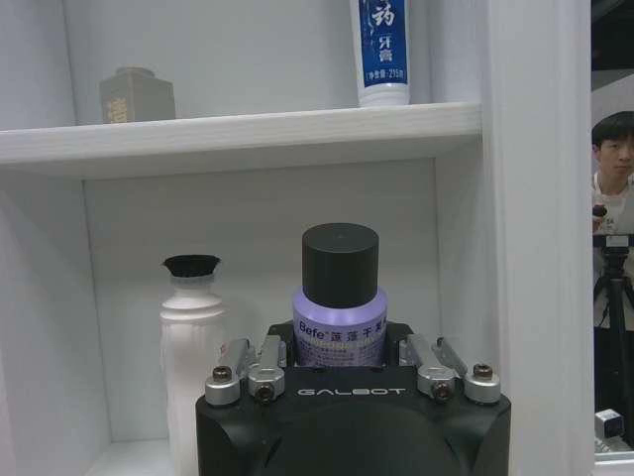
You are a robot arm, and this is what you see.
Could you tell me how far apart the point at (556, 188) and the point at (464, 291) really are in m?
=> 0.090
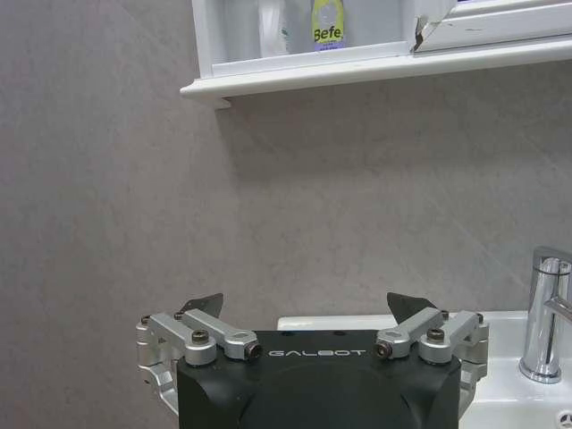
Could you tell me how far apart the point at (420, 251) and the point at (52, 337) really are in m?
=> 0.725
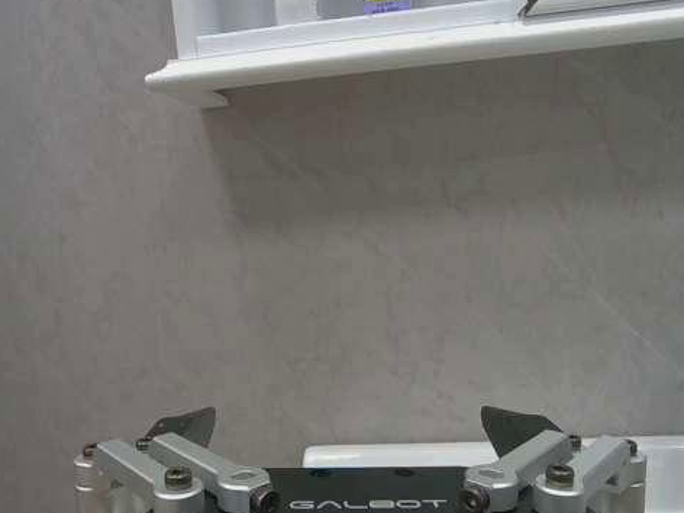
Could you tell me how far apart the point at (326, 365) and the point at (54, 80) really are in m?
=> 0.414
